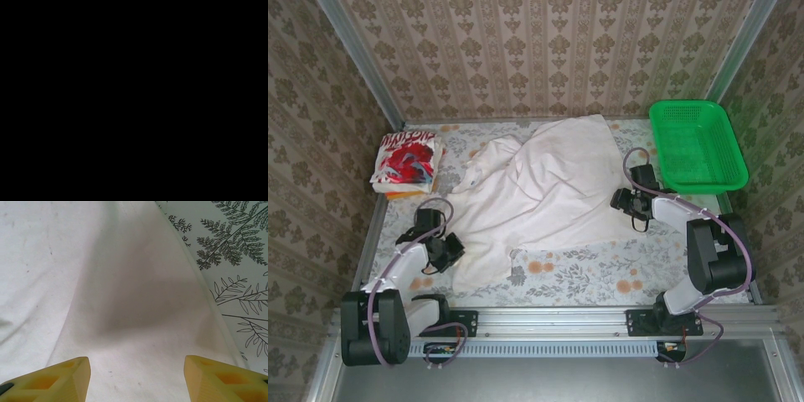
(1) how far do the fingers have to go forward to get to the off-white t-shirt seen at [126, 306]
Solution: 0.040 m
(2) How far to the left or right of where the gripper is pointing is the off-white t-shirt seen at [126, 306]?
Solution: left by 0.008 m
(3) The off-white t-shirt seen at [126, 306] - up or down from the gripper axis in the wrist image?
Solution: up
